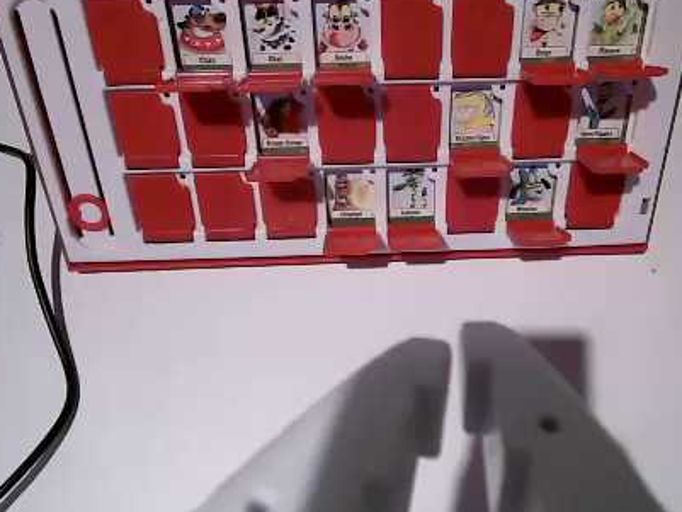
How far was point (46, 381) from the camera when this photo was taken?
1.018 ft

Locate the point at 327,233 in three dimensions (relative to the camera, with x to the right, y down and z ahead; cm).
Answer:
(-0.7, -1.2, 31.6)

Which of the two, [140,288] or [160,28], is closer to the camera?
[160,28]

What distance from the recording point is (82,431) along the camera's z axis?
0.987 ft

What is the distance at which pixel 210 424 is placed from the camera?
299mm

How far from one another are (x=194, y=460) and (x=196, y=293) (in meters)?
0.087

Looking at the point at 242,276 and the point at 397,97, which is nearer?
the point at 397,97

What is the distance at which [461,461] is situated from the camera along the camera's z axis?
0.285 meters

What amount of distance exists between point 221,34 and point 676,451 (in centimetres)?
29.6

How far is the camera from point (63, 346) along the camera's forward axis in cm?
31.6

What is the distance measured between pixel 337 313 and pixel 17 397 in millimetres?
164

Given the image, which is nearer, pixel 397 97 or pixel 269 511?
pixel 269 511

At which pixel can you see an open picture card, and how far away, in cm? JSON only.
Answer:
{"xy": [412, 194], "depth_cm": 31.0}

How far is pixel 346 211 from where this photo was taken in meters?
0.314

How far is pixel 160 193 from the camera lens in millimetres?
308

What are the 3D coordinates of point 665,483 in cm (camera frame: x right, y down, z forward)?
(15.9, 11.2, 27.4)

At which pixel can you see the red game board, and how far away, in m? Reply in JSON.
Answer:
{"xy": [354, 82], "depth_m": 0.279}

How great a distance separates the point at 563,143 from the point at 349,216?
11.7 centimetres

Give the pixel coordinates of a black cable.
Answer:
(67, 392)

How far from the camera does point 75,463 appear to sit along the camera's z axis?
295 millimetres
